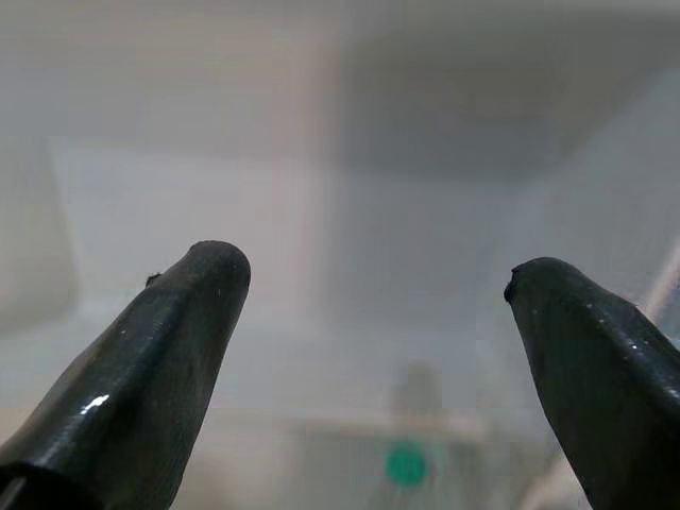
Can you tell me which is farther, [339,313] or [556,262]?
[339,313]

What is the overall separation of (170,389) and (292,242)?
17.7 centimetres

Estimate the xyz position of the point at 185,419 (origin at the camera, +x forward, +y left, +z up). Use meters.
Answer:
(0.069, 0.025, -0.027)

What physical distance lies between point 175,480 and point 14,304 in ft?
0.804

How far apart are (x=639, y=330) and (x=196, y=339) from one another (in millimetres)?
71

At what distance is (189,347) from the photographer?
69 millimetres

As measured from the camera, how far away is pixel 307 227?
9.18 inches

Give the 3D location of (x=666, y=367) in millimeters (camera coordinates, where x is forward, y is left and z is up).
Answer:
(60, -46, -16)

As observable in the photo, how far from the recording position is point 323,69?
0.630 feet

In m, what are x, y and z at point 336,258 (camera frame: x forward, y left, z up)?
(0.240, 0.003, -0.004)

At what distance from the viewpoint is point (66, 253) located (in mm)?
255

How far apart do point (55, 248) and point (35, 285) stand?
0.088 ft

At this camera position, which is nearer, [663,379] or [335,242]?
[663,379]

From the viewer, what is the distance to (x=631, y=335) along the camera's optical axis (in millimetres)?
65

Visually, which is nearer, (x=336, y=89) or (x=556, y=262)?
(x=556, y=262)

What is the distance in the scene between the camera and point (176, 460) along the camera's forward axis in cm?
6.8

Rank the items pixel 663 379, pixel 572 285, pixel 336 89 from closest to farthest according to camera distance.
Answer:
pixel 663 379 < pixel 572 285 < pixel 336 89

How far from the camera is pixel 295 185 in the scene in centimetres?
22.2

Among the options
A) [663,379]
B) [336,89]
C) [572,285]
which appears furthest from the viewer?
[336,89]

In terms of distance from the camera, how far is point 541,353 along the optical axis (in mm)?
86

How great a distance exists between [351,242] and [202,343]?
0.164m

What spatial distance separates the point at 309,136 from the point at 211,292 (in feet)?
0.473

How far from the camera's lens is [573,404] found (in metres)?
0.076
